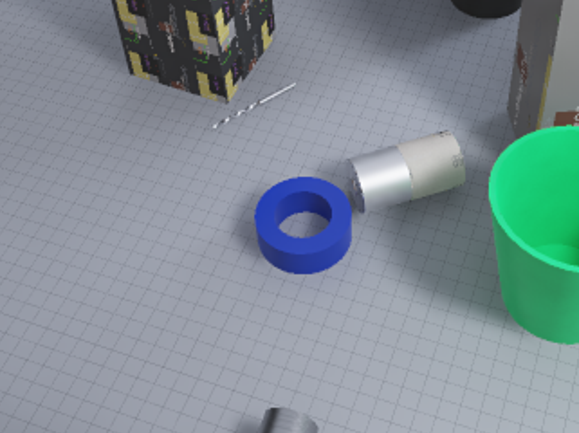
Find the depth of point 504,166.
1: 31.7 centimeters
2: 47.5 centimeters
3: 21.2 centimeters
4: 71.0 centimeters
2
What's the straight distance from point 148,15 over to the battery at 404,172?
1: 36.5 centimeters
2: 72.1 centimeters
3: 18.5 centimeters
3
How far off is the battery at 404,172 from whoever took this picture?
1: 38.2 centimeters
2: 76.0 centimeters
3: 53.9 centimeters
4: 27.1 centimeters
3
